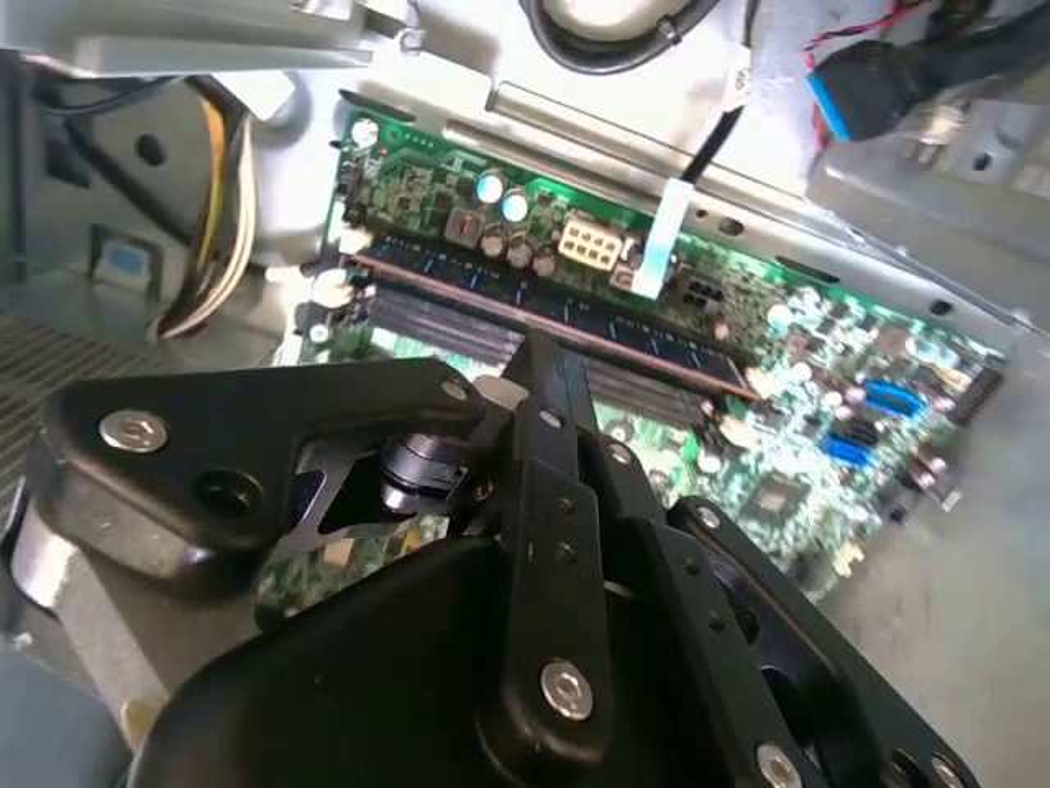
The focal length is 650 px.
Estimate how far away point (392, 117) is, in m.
0.203
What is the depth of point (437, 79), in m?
0.201
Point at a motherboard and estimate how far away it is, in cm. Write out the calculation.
Pixel: (766, 393)
Edges: (333, 215), (957, 495)
Size in pixels = √((957 − 333)² + (495 − 215)²) = 684 px
Actual size ≈ 24.5 cm
Distance from the camera = focal length × actual size ÷ size in pixels = 650 × 24.5 ÷ 684 = 23.3 cm
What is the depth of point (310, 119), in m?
0.212
